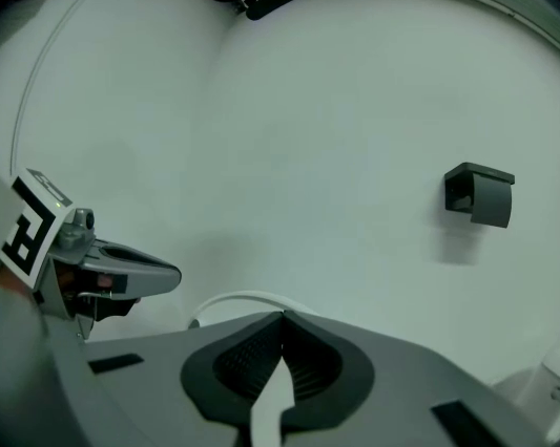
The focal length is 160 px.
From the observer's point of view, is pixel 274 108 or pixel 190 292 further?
pixel 190 292

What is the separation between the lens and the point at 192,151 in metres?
0.740

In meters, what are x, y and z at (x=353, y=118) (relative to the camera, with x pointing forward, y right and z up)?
(0.416, 0.223, 0.331)

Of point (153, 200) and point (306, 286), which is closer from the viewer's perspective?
point (306, 286)

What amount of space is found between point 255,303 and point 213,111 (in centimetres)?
90.0

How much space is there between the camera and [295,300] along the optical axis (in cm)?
46.4

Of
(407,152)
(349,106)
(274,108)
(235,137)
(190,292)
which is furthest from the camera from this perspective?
(190,292)

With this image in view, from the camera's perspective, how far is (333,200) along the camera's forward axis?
0.436 meters

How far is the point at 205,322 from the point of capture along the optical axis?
0.227m

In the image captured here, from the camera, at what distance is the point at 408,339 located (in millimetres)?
308

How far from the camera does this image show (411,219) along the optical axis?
0.342 m

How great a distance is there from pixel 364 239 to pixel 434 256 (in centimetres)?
20.3

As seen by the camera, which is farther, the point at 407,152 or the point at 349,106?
the point at 349,106

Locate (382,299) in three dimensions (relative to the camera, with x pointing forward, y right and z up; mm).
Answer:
(357, 283, -207)

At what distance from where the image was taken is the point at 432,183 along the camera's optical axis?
0.318 m

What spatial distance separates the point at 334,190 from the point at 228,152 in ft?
1.510

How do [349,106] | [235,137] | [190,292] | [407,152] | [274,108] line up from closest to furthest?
[407,152], [349,106], [274,108], [235,137], [190,292]

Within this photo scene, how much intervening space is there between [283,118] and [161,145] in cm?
59.1

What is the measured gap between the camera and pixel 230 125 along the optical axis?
2.073 ft

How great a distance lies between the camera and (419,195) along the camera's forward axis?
0.334m

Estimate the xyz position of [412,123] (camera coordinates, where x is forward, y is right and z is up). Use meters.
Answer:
(0.339, 0.383, 0.304)

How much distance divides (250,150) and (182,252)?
0.593 m

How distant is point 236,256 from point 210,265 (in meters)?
0.161
